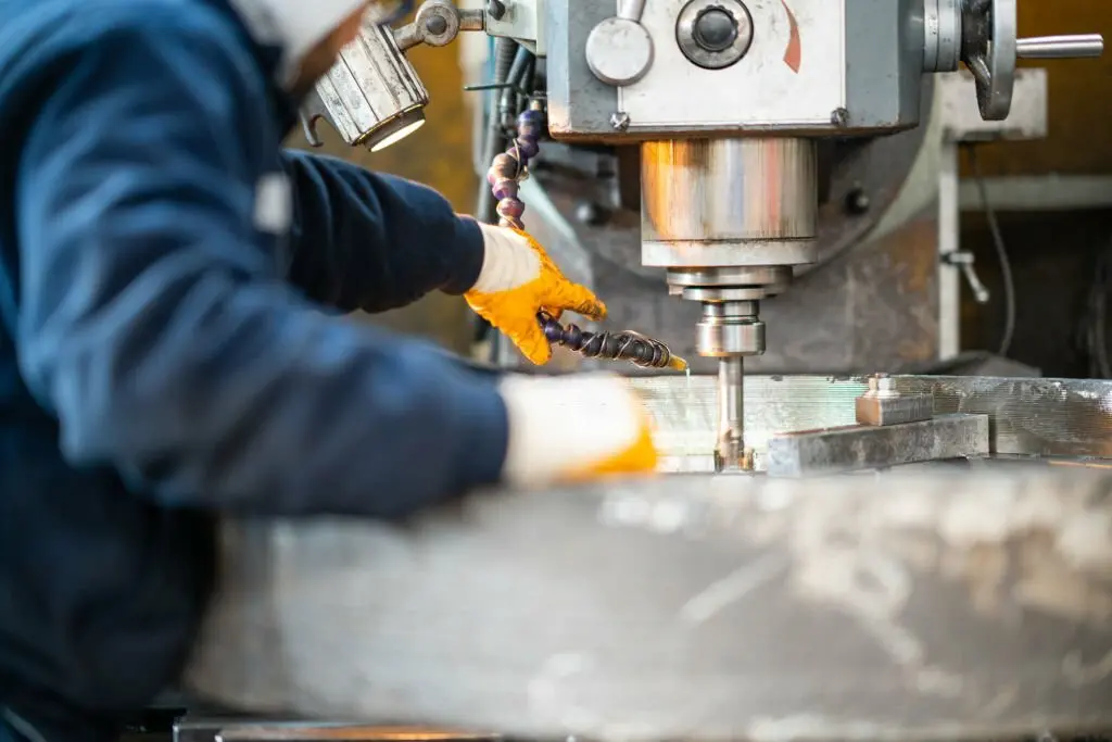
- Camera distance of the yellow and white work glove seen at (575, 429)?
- roughly 1.755 m
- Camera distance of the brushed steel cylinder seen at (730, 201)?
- roughly 2.193 m
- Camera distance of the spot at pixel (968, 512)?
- roughly 1.686 m
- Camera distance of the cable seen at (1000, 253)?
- roughly 3.250 m
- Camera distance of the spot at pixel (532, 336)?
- roughly 2.517 m
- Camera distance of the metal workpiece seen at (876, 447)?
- roughly 2.152 m
